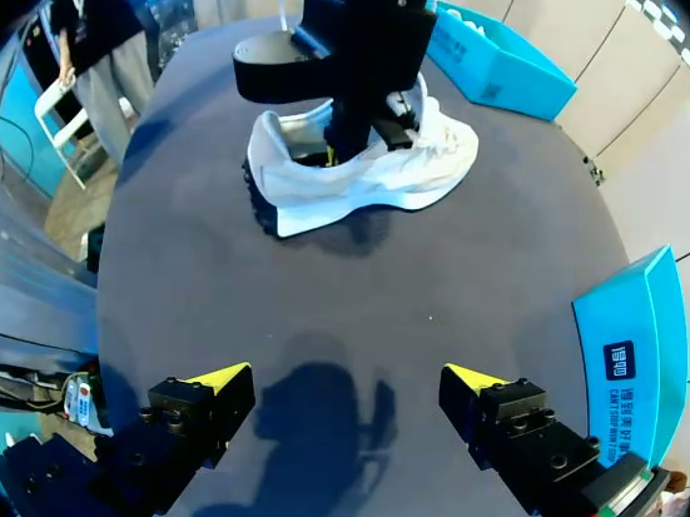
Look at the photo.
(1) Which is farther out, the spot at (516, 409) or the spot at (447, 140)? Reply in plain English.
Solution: The spot at (447, 140) sits farther back.
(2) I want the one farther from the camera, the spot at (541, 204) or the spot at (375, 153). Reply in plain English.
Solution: The spot at (541, 204) is more distant.
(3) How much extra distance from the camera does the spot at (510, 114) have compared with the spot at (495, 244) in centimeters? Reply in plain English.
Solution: The gap is 12.9 centimetres.
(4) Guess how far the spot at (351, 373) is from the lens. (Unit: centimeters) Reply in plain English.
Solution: Roughly 23.2 centimetres from the viewpoint.
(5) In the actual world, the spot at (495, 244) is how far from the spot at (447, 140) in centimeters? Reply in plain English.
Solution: Around 14.3 centimetres, point to point.
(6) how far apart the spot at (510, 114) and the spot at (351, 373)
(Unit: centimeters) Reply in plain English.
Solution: Close to 58.6 centimetres.
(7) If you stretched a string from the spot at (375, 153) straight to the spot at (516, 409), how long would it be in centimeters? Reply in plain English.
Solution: Estimated: 20.7 centimetres.
